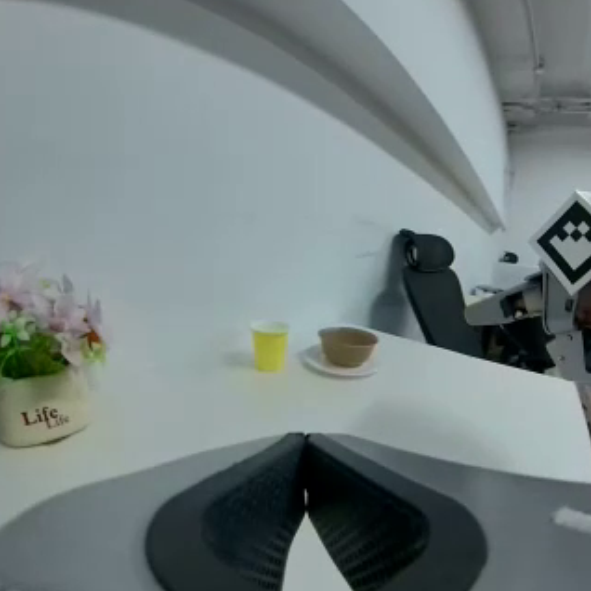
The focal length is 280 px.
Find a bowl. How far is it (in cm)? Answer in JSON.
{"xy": [346, 348], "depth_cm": 48.5}
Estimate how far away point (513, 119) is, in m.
3.142
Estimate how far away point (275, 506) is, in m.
0.082
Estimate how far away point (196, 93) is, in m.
0.403
